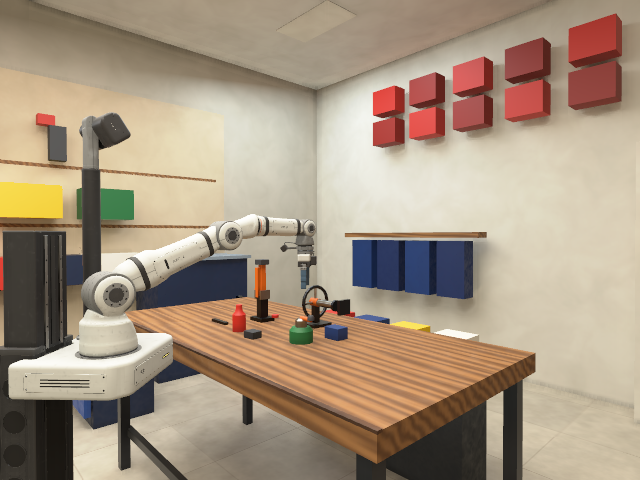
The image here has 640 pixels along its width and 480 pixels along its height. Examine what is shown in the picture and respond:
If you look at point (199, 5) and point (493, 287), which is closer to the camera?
point (199, 5)

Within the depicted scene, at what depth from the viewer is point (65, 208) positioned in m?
3.592

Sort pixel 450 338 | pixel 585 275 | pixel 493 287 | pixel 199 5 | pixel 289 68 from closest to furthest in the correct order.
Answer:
pixel 450 338 → pixel 585 275 → pixel 199 5 → pixel 493 287 → pixel 289 68

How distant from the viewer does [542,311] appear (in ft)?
11.583

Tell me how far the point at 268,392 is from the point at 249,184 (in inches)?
152.13

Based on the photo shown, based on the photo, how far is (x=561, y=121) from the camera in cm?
340.7

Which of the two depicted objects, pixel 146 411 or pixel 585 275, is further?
pixel 585 275

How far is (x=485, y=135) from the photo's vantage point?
12.718ft

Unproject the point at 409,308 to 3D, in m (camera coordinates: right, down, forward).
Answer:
(0.964, 0.738, 4.519)

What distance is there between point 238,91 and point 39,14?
190.8 centimetres

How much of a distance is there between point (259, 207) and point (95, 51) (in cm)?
219.9

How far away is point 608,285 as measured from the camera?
3.183 metres

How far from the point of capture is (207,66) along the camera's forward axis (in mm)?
4498

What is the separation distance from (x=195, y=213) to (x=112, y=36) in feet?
5.859

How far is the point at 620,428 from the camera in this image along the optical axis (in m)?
2.763

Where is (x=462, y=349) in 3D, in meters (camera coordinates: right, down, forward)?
(0.537, 0.412, 1.580)

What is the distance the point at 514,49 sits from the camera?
11.351 ft

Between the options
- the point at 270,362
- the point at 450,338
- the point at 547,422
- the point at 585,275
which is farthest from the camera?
the point at 585,275

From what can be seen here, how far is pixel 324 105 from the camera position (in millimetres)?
5459

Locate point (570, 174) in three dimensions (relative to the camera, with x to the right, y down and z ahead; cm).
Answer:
(200.8, -52.5, 336.4)

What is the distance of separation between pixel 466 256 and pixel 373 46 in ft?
7.598

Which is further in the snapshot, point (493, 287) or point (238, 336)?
point (493, 287)

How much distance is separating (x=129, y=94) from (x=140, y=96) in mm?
101
